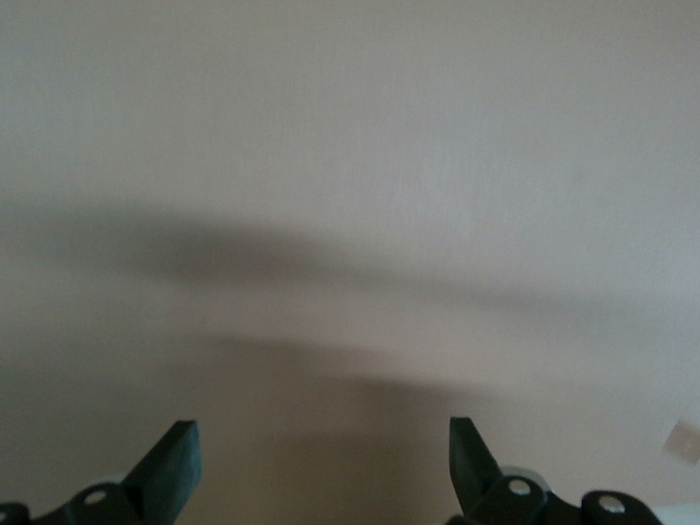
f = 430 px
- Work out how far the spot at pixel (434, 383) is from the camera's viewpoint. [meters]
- The camera is 0.263 meters from the spot at pixel (434, 383).
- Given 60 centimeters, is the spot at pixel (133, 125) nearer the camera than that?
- yes
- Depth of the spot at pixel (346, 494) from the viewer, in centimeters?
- 27.0 centimeters from the camera.
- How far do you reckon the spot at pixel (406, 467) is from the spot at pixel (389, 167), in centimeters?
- They're about 18.8 centimeters apart.
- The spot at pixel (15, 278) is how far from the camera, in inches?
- Close to 9.2 inches.
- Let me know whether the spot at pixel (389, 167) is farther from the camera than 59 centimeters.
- no
